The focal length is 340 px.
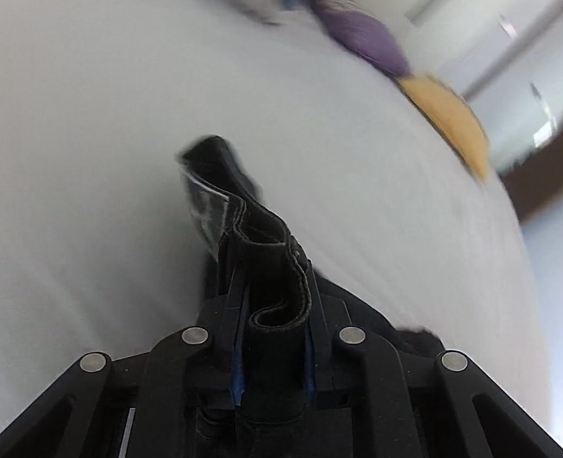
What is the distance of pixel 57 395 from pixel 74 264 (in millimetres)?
155

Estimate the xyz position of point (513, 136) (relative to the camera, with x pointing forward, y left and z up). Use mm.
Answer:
(2928, -2540, 929)

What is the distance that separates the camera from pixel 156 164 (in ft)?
0.887

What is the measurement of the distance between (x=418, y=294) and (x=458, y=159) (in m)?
0.742

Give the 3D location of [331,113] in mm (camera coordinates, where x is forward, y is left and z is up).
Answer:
(526, -82, 188)

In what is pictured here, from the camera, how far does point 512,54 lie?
88.33 inches

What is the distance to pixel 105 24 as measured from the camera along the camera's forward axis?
0.314m

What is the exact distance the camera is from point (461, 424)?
0.053 m

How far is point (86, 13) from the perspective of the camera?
0.302 meters

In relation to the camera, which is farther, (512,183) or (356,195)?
(512,183)

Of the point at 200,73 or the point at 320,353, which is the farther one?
the point at 200,73

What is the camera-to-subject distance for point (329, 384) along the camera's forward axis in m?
0.072

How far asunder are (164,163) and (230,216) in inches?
6.94

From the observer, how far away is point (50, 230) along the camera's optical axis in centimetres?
18.5

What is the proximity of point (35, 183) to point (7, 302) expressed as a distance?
89 millimetres

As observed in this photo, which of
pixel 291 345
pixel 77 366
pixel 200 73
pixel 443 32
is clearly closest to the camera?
pixel 77 366

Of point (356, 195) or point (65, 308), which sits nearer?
point (65, 308)

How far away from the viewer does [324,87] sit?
0.570m

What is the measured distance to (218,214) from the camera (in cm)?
13.4

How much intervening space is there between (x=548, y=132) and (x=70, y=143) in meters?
4.175

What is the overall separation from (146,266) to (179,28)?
1.199 feet

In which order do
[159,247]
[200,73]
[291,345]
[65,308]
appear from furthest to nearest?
1. [200,73]
2. [159,247]
3. [65,308]
4. [291,345]

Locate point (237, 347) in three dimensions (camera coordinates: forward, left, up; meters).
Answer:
(0.082, 0.011, -0.030)
